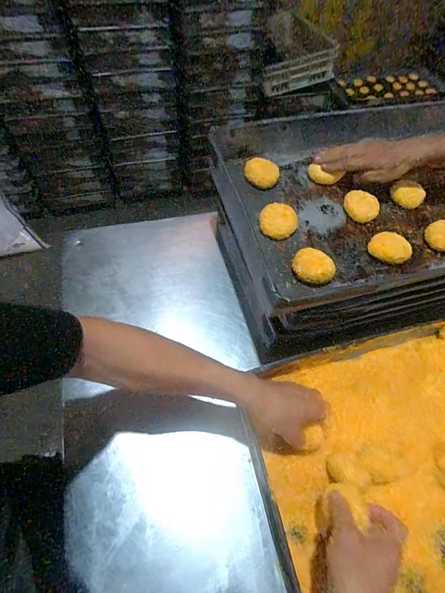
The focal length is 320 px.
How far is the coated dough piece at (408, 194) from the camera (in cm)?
59.4
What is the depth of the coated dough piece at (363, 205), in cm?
56.8
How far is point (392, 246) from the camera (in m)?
0.51
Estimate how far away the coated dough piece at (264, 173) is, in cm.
59.0
